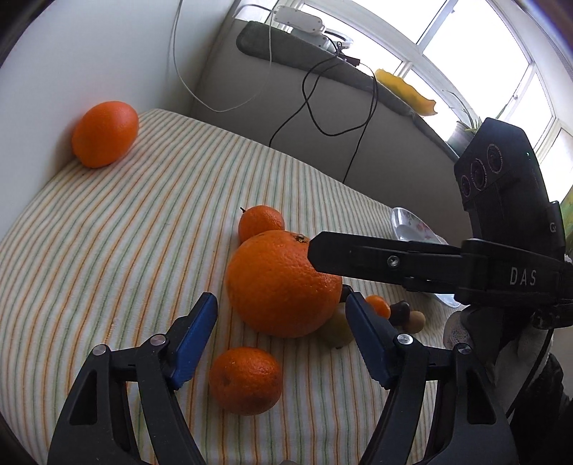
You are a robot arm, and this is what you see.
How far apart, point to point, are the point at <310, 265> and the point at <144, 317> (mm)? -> approx. 102 mm
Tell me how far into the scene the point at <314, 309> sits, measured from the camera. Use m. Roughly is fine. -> approx. 0.11 m
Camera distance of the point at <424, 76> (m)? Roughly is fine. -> approx. 0.82 m
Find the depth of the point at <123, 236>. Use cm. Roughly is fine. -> approx. 13 cm
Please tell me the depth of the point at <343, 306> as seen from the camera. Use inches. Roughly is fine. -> approx. 6 in
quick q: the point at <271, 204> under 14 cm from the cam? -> no
